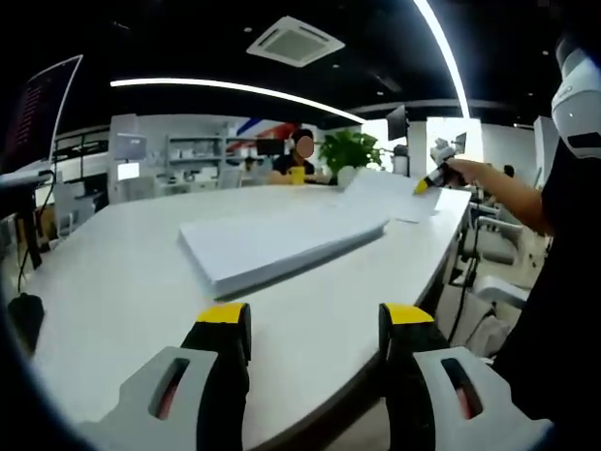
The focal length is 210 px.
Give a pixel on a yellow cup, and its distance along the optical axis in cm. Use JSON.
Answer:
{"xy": [297, 173], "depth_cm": 131.8}

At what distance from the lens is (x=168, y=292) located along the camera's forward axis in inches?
6.25

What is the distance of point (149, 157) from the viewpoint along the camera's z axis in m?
3.895

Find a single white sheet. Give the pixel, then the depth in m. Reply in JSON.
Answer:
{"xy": [385, 196], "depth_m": 0.537}

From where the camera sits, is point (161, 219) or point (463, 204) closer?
point (161, 219)

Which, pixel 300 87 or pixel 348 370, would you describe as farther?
pixel 300 87

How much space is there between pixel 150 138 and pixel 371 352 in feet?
18.773

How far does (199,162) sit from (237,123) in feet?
5.040

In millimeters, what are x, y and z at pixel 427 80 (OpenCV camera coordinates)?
(2596, -2987, 2819)

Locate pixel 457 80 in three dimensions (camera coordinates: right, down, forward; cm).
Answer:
(260.4, -243.4, 200.9)

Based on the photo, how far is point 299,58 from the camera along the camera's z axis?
2.144 meters

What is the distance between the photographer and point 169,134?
4.035m

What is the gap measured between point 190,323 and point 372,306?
0.142m

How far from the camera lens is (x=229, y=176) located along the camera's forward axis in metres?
2.364

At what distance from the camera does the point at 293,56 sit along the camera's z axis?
2080 millimetres

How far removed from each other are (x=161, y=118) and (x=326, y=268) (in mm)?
5745

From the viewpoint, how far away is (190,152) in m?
4.365

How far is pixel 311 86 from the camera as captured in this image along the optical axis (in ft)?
12.758

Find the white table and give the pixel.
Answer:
(118, 283)

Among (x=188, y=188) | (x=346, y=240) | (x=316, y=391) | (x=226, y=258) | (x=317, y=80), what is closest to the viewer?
(x=316, y=391)
